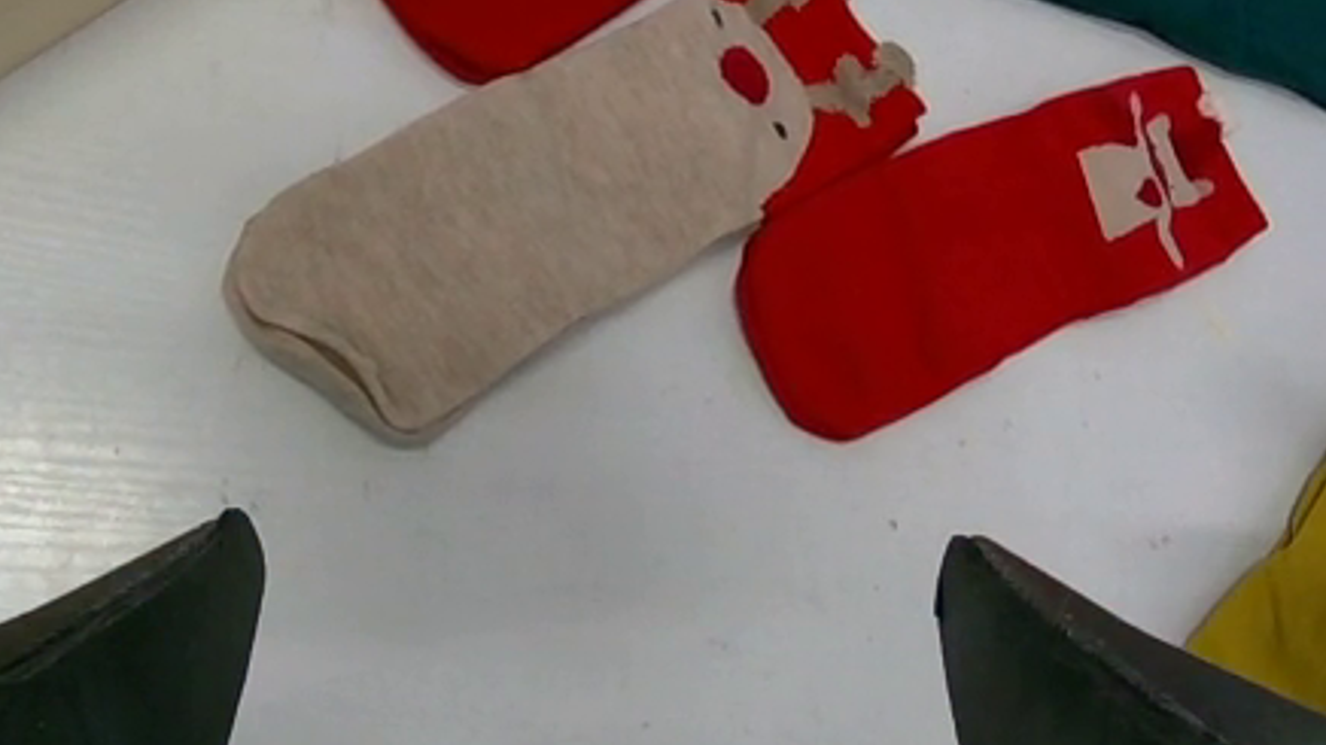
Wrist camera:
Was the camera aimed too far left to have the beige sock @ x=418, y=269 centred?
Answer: No.
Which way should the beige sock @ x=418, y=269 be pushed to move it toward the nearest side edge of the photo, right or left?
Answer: Left.
